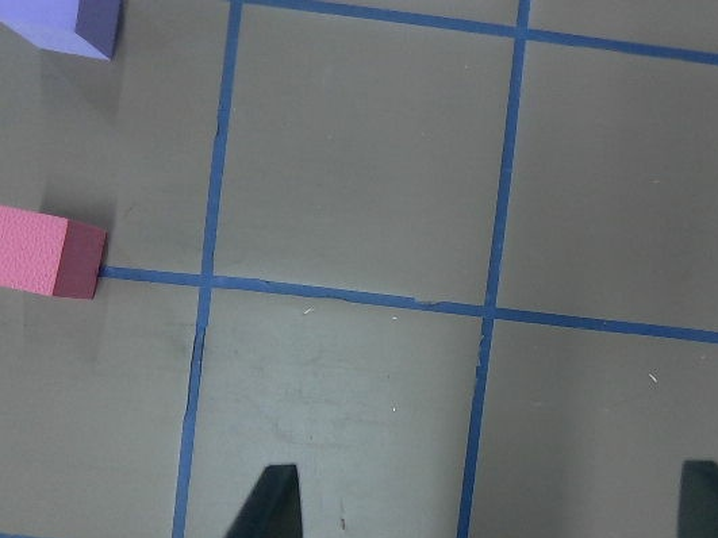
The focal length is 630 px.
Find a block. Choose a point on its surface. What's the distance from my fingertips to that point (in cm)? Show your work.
Where the fingertips would meet: pixel (489, 476), depth ≈ 15.9 cm
Block: pixel (49, 253), depth ≈ 46.6 cm
Ahead = object depth - fingertip depth = 46.6 - 15.9 = 30.7 cm
Right of the fingertips ≈ -30.3 cm
Down from the fingertips ≈ -9.0 cm
Total distance = sqrt(ahead^2 + right^2 + down^2) = sqrt(30.7^2 + (-30.3)^2 + (-9.0)^2) = 44.1 cm
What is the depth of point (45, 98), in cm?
52.2
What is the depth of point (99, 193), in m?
0.524
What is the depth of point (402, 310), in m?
0.536
